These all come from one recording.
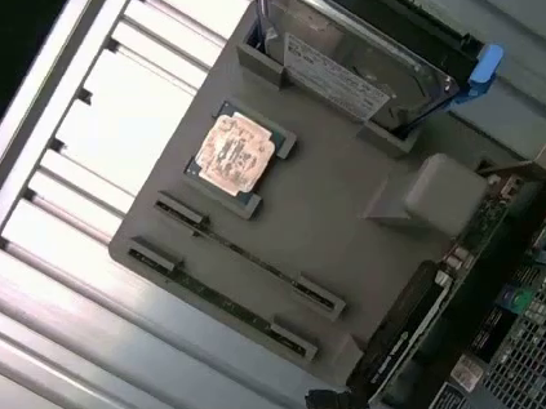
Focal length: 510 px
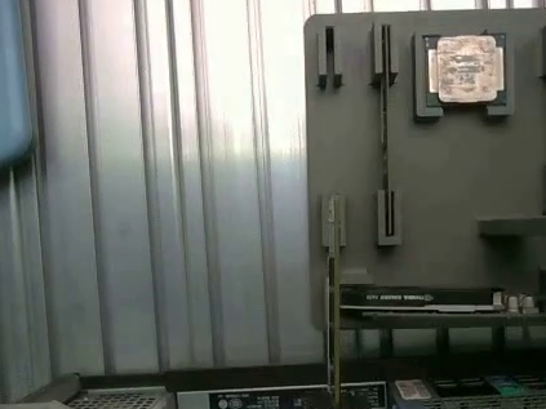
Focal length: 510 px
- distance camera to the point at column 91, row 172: 0.371 m.
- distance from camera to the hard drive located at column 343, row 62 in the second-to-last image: 0.250 m.
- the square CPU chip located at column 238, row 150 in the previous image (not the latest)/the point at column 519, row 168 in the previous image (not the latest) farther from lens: The square CPU chip located at column 238, row 150 in the previous image (not the latest).
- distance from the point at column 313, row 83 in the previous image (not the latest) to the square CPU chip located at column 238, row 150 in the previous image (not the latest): 0.067 m.
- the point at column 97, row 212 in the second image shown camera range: 0.368 m.
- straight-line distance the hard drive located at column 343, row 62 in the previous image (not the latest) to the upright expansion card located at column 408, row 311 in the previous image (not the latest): 0.141 m.
